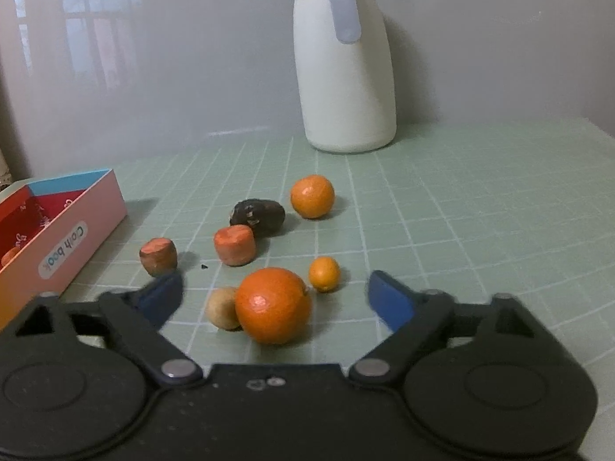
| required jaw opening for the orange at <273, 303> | 3.8cm |
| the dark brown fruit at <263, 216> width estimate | 2.6cm |
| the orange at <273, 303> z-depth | 15.3cm |
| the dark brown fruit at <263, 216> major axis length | 4.0cm |
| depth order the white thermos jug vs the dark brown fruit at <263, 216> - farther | the white thermos jug |
